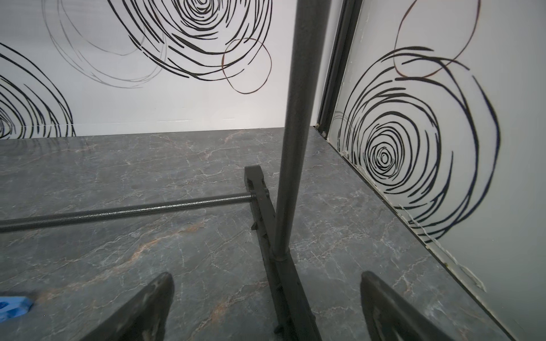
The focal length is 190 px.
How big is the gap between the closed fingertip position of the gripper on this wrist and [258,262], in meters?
0.13

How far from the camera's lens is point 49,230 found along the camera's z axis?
0.757 feet

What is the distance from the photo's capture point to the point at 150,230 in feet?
0.79

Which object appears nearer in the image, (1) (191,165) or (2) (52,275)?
(2) (52,275)

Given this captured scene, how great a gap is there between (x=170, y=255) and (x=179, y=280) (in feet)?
0.11

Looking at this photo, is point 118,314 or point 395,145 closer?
point 118,314

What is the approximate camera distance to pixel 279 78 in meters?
0.50

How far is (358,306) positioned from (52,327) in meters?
0.27

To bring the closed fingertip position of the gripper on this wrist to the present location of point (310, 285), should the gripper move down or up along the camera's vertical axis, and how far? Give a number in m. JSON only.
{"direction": "down", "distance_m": 0.061}

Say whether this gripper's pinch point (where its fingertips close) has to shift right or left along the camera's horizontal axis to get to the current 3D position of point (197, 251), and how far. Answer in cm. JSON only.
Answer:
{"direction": "left", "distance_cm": 8.2}

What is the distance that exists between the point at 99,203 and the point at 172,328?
0.20m

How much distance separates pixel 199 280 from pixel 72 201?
0.23 m

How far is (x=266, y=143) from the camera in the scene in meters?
0.43

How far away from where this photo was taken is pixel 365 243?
24.1 centimetres

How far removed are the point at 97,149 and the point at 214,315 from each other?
381 mm

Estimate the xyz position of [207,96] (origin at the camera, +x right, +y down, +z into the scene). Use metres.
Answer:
(-0.151, -0.172, 0.478)

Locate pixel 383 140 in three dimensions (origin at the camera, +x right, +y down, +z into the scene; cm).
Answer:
(22.7, -5.4, 37.4)

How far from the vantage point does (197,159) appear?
1.203ft

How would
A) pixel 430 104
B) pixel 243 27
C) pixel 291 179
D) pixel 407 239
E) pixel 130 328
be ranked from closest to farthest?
1. pixel 130 328
2. pixel 291 179
3. pixel 407 239
4. pixel 430 104
5. pixel 243 27

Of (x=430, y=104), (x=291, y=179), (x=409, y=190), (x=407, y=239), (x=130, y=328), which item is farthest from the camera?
(x=409, y=190)

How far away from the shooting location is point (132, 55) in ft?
1.34

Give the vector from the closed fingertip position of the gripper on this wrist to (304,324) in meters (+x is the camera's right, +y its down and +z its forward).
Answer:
(0.029, 0.065, 0.057)

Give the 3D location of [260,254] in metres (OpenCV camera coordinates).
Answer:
(-0.008, 0.092, 0.223)

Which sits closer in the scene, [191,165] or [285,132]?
[285,132]

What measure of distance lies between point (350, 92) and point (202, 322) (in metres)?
0.49

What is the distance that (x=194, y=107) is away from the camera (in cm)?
48.1

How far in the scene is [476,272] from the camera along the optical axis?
237 millimetres
